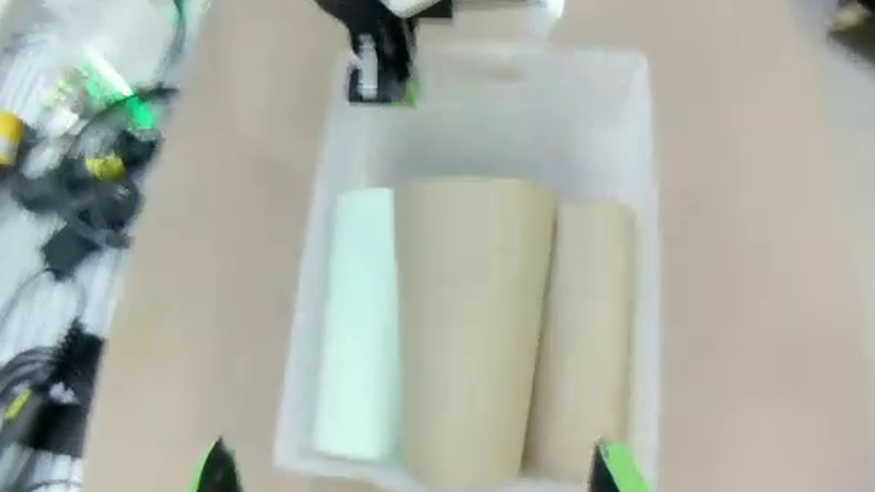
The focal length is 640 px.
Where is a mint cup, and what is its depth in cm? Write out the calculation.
Location: (364, 321)
Endpoints: (355, 460), (364, 191)
Span in pixels = sqrt((364 - 355)^2 + (460 - 191)^2) = 269 px
Physical span: about 15.6 cm
Depth = focal length * physical span / span in pixels = 640 * 15.6 / 269 = 37.1 cm
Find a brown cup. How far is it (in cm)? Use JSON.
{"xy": [477, 321], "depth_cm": 30.0}
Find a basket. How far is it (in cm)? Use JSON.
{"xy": [646, 173], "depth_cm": 36.8}
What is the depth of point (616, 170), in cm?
46.7
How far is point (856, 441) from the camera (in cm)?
35.8
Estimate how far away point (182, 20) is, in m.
0.80
